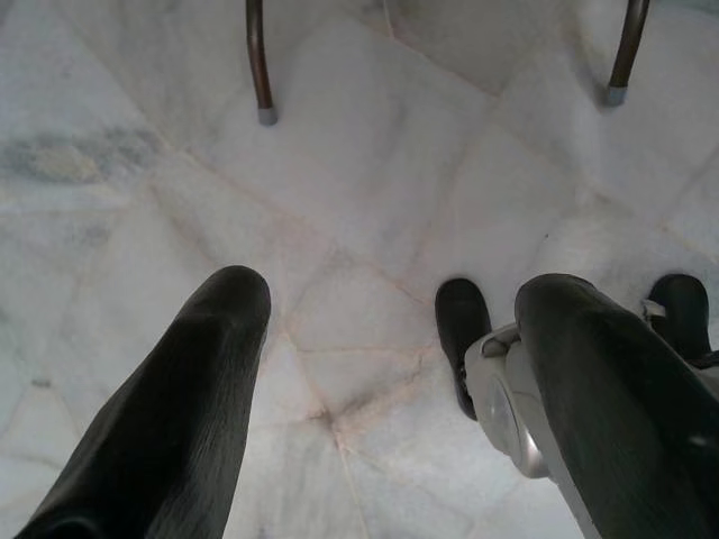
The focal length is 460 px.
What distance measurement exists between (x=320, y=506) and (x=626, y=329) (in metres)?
0.672

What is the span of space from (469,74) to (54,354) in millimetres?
735

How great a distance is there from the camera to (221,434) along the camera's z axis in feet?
0.225

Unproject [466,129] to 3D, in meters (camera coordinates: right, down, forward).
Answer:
(0.142, -0.190, 0.625)

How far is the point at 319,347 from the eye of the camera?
0.645 meters

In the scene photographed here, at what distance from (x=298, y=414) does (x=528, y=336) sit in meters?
0.599

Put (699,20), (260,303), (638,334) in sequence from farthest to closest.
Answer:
(699,20) > (260,303) > (638,334)

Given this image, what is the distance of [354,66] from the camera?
639mm

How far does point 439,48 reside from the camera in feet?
2.062

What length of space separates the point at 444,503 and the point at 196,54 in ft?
2.406

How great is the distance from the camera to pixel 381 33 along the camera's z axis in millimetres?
636

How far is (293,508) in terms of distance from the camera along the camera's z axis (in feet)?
2.148

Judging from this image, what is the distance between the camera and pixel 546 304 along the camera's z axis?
3.68 inches

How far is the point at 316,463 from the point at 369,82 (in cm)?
54.2

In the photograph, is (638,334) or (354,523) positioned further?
(354,523)

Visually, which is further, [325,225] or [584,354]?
[325,225]

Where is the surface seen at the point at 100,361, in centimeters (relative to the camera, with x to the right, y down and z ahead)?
(-39.4, 13.8, 68.4)

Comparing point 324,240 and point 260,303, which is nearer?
point 260,303

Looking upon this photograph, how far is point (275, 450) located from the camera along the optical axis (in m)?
0.656

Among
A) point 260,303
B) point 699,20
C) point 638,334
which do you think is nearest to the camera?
point 638,334

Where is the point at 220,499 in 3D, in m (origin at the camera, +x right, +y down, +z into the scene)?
(-0.022, 0.036, 0.071)

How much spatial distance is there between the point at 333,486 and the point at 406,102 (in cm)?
54.9

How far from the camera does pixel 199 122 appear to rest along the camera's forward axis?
66.8 cm
